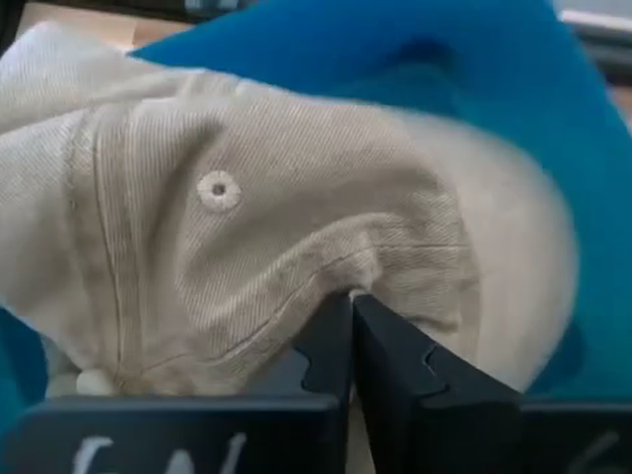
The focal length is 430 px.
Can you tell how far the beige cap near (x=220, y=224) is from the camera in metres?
About 0.097 m.
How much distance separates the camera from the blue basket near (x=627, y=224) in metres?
About 0.157 m.
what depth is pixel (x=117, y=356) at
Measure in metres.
About 0.107 m.
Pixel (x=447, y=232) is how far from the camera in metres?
About 0.107 m.
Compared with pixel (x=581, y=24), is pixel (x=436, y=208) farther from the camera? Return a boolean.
False
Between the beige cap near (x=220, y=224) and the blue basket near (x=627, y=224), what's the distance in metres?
About 0.150 m.
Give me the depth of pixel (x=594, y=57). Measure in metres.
About 0.209 m.
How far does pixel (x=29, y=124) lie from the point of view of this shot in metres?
About 0.098 m.
